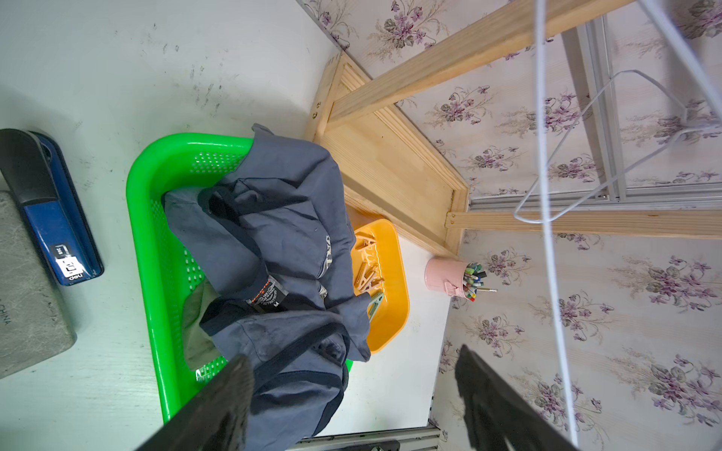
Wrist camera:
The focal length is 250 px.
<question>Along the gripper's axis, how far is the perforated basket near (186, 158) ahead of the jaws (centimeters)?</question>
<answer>23.3</answer>
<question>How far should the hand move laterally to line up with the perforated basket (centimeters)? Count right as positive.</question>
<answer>-19.9</answer>
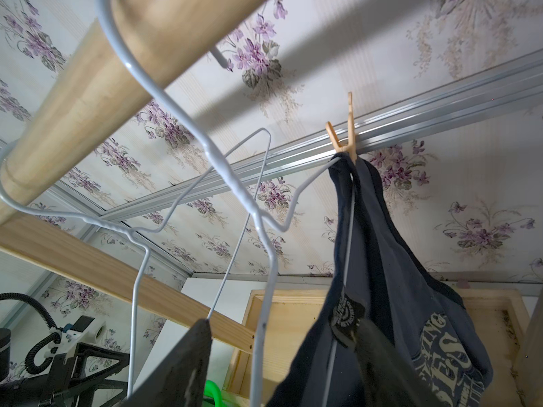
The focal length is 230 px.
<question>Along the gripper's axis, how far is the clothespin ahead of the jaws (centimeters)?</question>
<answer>17.2</answer>
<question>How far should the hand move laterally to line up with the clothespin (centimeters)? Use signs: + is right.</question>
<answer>6.9</answer>
